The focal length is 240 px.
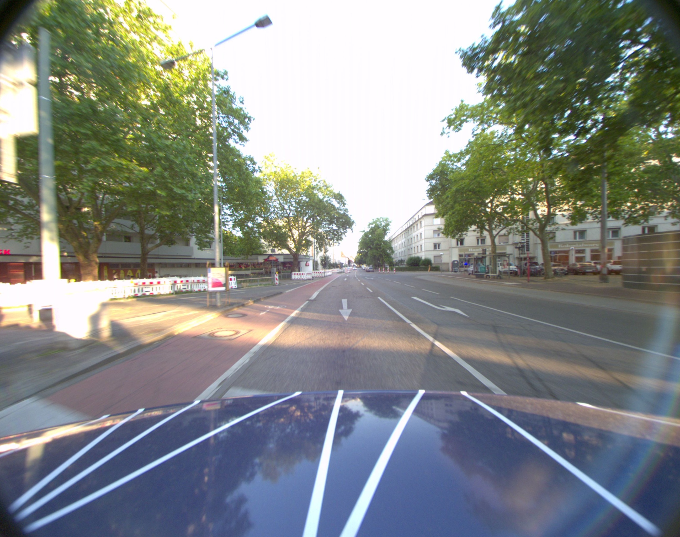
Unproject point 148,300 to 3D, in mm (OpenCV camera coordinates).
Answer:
(-12150, 1850, 15020)

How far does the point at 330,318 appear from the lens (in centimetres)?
807

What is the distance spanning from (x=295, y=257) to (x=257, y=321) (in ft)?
109

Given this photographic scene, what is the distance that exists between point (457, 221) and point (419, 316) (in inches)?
920

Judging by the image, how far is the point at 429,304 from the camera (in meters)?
10.6

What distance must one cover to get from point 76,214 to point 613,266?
46.9 m

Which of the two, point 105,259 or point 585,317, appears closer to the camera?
point 585,317

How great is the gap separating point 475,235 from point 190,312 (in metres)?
48.4

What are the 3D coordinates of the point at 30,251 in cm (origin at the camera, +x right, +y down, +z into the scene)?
(-2977, -188, 2285)

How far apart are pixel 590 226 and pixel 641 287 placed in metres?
38.2

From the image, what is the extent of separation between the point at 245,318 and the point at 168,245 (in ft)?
98.1

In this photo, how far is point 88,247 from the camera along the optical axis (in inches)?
752

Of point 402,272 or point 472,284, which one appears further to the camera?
point 402,272

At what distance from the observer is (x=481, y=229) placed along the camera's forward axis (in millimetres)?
36404

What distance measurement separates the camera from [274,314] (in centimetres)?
900

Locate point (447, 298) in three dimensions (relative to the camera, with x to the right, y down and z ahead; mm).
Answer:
(5553, 1439, 12443)

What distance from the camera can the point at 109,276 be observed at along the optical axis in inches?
1107

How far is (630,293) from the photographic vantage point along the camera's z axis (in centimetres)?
1176

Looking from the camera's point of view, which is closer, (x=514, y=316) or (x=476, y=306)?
(x=514, y=316)

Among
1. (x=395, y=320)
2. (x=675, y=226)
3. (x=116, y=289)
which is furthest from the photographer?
(x=675, y=226)

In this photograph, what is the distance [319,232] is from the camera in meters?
33.8

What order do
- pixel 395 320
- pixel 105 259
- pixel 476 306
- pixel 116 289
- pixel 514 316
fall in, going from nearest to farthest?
pixel 395 320 → pixel 514 316 → pixel 476 306 → pixel 116 289 → pixel 105 259

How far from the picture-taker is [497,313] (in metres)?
8.41
